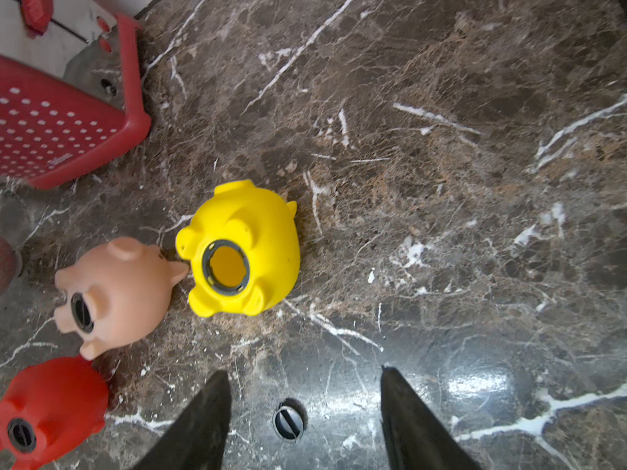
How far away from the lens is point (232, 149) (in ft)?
1.097

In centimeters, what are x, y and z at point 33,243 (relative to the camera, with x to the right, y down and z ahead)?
(-52.5, 1.4, 47.3)

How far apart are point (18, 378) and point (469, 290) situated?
55.0 centimetres

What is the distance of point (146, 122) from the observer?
0.355 meters

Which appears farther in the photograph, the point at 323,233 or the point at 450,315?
the point at 323,233

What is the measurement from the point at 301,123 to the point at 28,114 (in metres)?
0.303

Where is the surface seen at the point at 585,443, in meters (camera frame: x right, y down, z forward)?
(0.216, 0.155, 0.218)

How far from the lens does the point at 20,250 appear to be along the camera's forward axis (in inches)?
19.11

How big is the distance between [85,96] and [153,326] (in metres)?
0.265

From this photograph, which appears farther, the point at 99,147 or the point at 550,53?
the point at 99,147

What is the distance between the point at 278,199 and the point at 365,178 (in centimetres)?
9.7

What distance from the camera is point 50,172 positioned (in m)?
0.400

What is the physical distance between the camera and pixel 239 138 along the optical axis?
0.332 metres

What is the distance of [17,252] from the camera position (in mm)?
473

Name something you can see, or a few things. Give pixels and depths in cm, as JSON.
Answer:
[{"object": "loose plug", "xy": [289, 420], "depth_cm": 29.6}]

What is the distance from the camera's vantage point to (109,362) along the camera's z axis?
0.396 meters

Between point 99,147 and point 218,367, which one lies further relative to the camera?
point 99,147

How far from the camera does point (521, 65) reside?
0.238m
